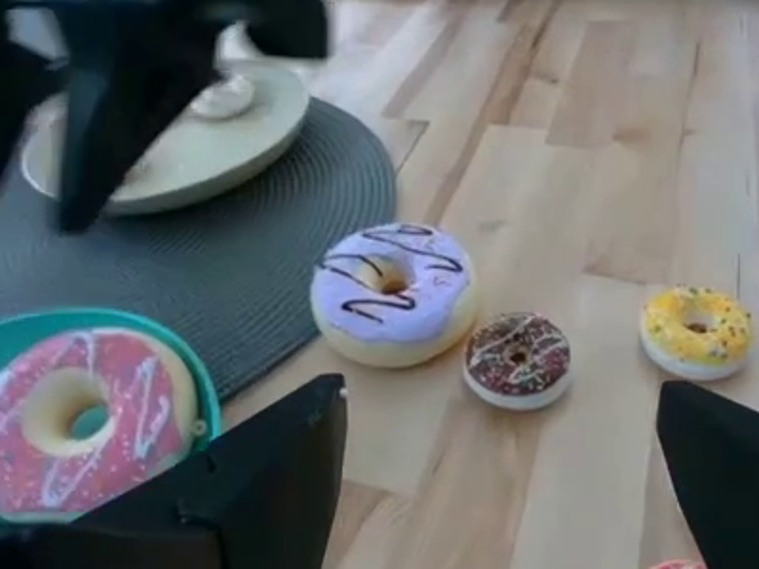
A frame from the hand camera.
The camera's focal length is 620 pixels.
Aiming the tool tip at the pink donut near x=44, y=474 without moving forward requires 0.158 meters left and 0.080 meters down.
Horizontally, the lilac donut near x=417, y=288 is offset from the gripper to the left.
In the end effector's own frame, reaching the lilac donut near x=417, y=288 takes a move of 0.028 meters left, 0.038 meters down and 0.174 meters forward.
